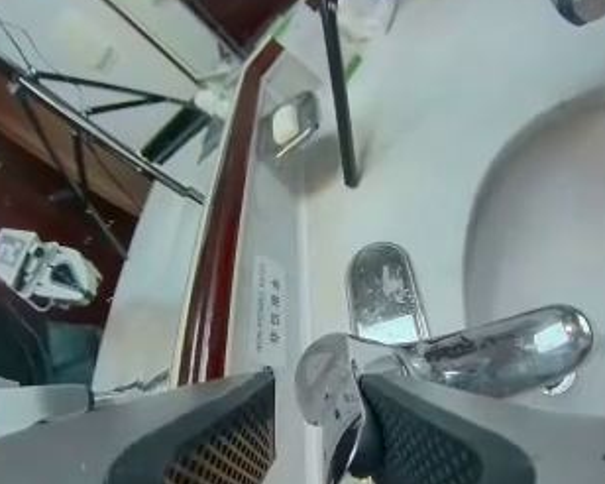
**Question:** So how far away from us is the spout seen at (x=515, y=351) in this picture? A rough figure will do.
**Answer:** Approximately 0.11 meters.

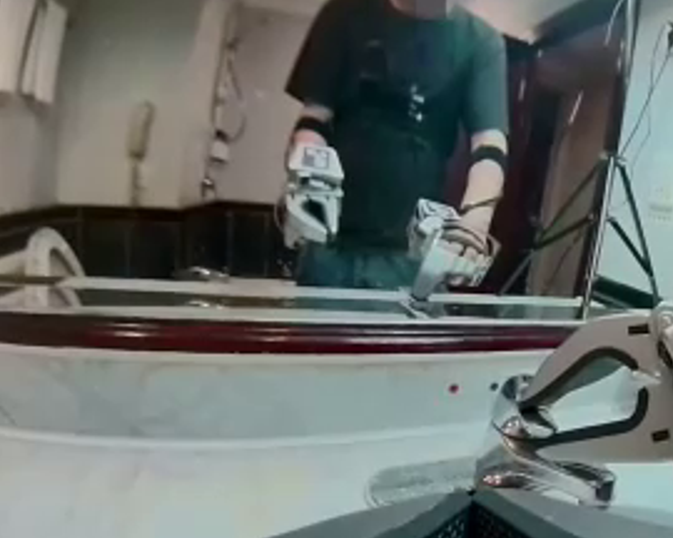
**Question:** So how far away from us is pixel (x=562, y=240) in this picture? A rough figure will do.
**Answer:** Approximately 0.81 meters.

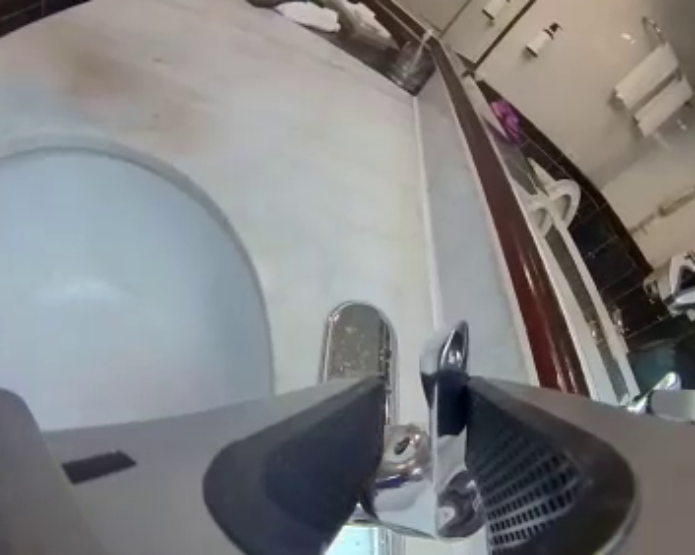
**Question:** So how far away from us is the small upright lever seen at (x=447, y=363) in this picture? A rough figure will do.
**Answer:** Approximately 0.11 meters.

